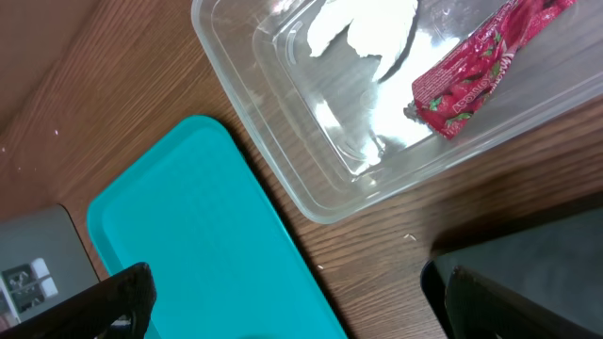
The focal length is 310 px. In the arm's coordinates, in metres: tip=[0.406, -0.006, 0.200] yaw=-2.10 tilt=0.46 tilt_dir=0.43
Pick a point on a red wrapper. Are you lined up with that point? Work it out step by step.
Red wrapper: pixel (453, 88)
Spot straight below the gripper: (363, 195)
Offset right in the image ≈ 0.050 m
Offset up in the image ≈ 0.070 m
Image right, in the arm's axes = (cos(yaw), sin(yaw)) = (cos(-2.10), sin(-2.10)) = (-0.505, -0.863)
Image up, in the arm's axes = (-sin(yaw), cos(yaw)) = (0.863, -0.505)
Move = offset right × image right + offset up × image up = 0.050 × (-0.505, -0.863) + 0.070 × (0.863, -0.505) = (0.035, -0.079) m
Target = tip + move = (0.406, -0.006) + (0.035, -0.079) = (0.441, -0.085) m
Distance to move = √(0.035² + (-0.079)²) = 0.086 m
Lined up (within 0.02 m)? 0.086 ≥ 0.02, so no
